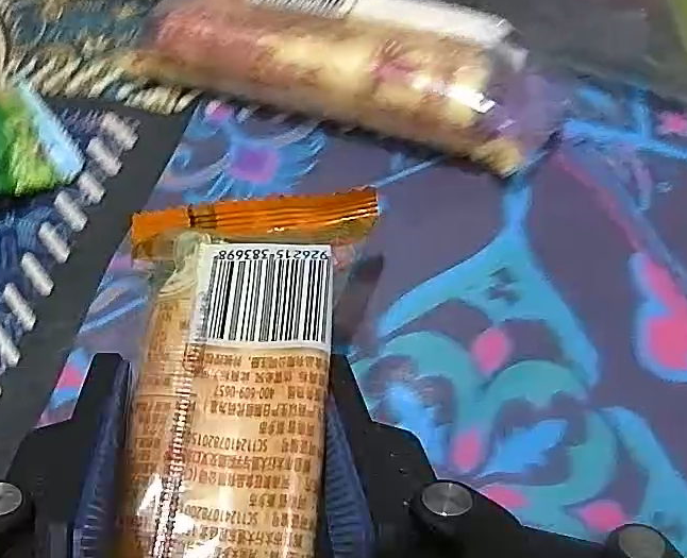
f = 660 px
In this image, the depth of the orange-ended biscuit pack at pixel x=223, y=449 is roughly ten centimetres.
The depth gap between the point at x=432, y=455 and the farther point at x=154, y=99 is six centimetres.
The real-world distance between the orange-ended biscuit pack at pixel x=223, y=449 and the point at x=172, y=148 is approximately ten centimetres.
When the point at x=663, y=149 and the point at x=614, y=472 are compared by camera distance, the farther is the point at x=663, y=149.
